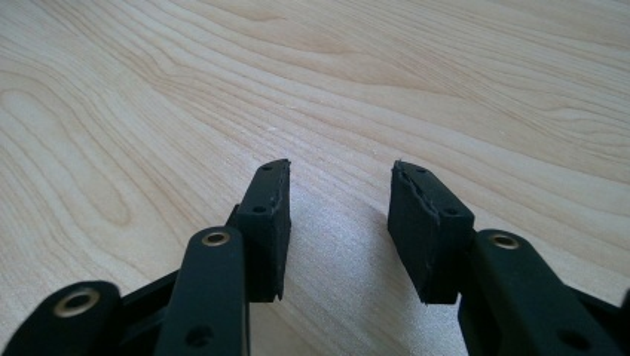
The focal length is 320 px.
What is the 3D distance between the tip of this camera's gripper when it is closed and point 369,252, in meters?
0.021

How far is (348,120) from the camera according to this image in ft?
0.453

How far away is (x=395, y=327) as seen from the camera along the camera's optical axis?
3.59 inches

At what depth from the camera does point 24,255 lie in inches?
4.02

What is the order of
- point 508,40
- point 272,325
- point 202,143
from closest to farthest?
point 272,325
point 202,143
point 508,40

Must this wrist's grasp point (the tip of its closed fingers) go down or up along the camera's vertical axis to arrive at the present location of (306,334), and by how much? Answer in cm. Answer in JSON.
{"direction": "down", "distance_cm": 3.7}

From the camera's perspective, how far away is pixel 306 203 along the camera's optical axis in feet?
0.374

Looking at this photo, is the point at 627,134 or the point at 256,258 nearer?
the point at 256,258

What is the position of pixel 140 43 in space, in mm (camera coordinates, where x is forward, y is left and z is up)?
(170, 92, 71)

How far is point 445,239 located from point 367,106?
3.47 inches

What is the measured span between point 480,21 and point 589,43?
2.24 inches

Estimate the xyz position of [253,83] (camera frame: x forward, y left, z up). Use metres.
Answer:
(0.152, 0.029, 0.044)

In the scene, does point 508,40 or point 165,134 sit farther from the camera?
point 508,40

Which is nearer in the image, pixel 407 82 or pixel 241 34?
pixel 407 82

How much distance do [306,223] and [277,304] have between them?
0.092 ft

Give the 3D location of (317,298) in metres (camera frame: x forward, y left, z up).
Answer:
(0.095, -0.001, -0.036)

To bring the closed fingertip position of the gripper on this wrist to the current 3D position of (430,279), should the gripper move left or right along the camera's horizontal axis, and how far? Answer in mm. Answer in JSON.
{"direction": "right", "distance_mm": 17}

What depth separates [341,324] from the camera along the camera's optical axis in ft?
0.300

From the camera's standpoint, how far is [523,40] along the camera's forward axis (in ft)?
0.576

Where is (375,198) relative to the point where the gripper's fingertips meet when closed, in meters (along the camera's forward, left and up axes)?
(0.004, -0.013, -0.001)

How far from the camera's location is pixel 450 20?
18.7 centimetres

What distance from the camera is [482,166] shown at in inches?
4.90

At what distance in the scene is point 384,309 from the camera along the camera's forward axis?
9.4 cm

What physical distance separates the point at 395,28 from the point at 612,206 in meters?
0.130

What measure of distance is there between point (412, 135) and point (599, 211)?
0.070 metres

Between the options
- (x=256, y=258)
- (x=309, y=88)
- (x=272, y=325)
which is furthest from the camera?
(x=309, y=88)

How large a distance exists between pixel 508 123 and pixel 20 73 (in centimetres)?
22.8
